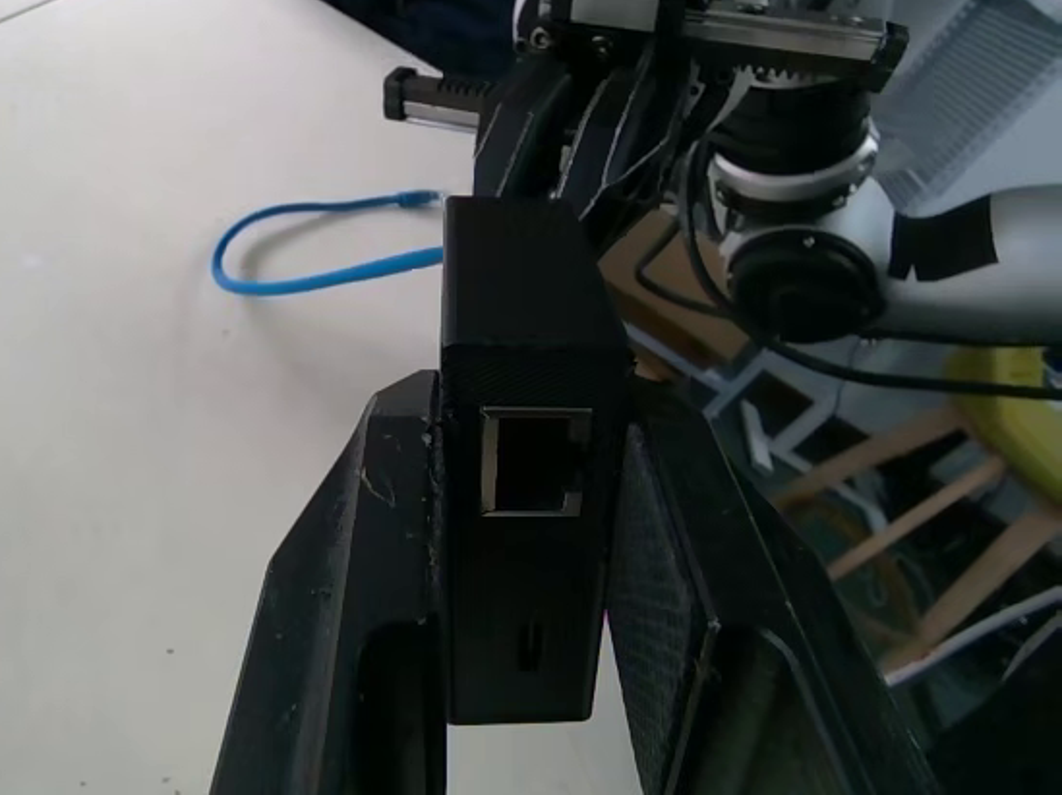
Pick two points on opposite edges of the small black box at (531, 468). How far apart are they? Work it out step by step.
Actual size ≈ 7.1 cm
Edges: (521, 721), (543, 199)
Size in the image = √((543 - 521)² + (721 - 199)²) = 522 px
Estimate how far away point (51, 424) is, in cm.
25.9
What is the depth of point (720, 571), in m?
0.062
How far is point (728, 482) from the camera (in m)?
0.071
